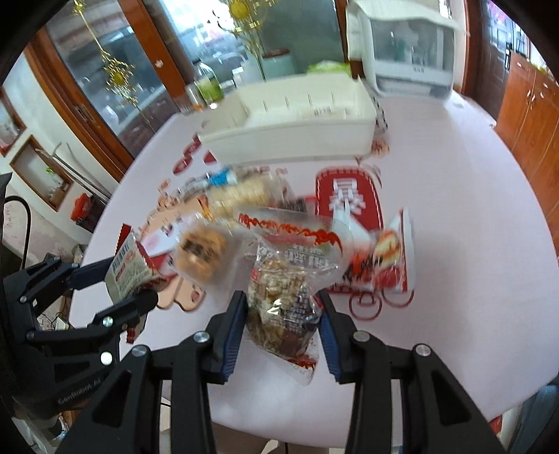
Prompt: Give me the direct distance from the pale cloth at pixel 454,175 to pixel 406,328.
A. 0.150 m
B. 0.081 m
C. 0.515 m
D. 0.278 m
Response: D.

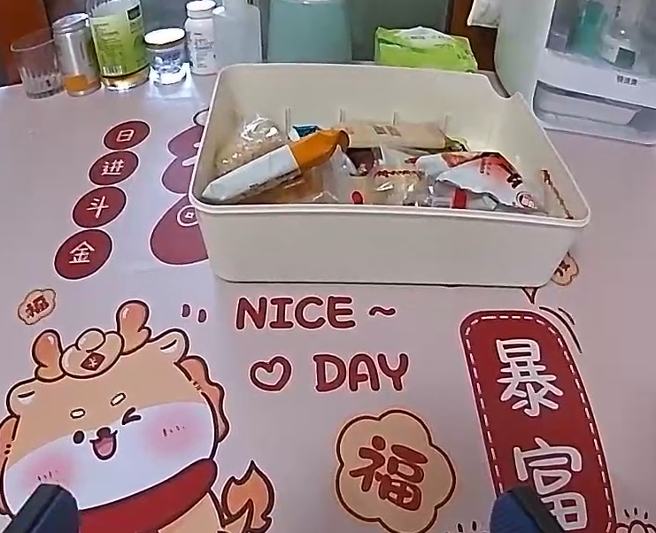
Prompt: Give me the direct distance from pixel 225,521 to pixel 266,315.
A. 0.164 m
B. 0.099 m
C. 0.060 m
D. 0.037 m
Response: A.

